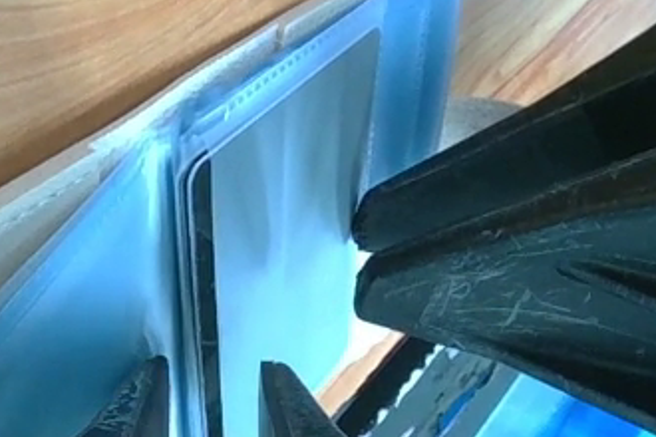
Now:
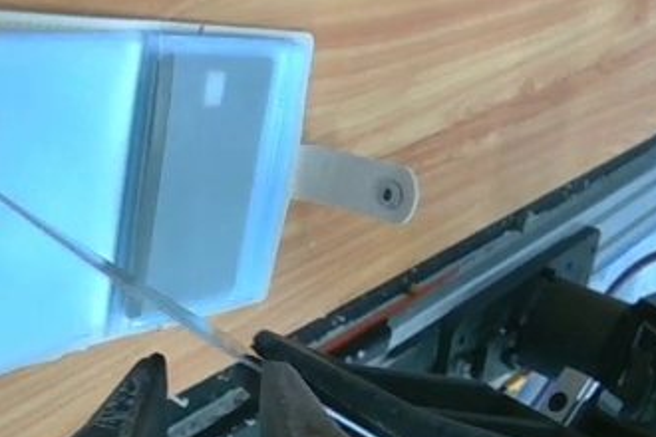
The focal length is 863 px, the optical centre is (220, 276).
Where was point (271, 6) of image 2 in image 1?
out of view
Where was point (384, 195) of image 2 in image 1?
hidden
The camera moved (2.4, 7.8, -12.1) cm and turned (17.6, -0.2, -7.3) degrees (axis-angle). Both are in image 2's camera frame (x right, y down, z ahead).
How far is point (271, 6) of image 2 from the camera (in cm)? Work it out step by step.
Match in image 1: out of view, so can't triangulate
Estimated depth ≈ 29.0 cm
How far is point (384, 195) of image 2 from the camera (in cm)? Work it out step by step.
Match in image 1: hidden, so can't triangulate
Estimated depth ≈ 31.1 cm
